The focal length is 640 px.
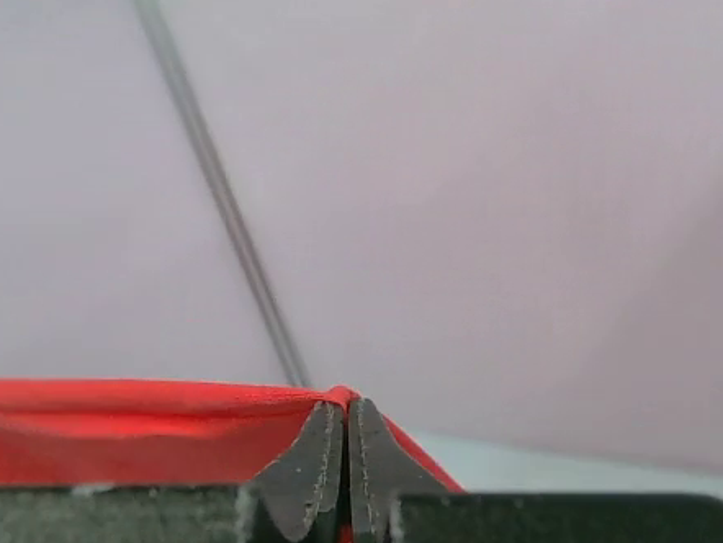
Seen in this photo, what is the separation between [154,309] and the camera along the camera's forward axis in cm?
102.4

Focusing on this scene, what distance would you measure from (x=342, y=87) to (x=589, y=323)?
47.5 centimetres

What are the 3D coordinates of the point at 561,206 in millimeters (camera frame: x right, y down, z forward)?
(256, -82, 824)

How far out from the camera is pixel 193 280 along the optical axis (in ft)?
3.55

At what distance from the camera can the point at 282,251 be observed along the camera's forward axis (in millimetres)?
1154

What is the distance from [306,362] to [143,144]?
0.53m

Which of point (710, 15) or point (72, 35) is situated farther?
point (72, 35)

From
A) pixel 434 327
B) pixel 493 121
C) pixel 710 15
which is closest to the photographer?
pixel 710 15

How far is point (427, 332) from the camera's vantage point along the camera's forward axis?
1.06 metres

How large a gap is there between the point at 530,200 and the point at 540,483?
0.39 metres

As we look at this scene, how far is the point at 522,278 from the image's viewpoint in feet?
2.98

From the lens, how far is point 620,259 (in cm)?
81.5

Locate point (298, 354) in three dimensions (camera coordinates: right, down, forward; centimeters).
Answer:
(-12.6, 16.5, 127.1)

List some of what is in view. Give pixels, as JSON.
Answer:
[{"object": "red fabric", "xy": [82, 424]}]

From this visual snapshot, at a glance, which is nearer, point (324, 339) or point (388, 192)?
point (388, 192)

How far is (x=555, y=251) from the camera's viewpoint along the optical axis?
861 millimetres

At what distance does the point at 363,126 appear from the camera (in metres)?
0.92

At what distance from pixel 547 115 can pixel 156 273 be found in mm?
636
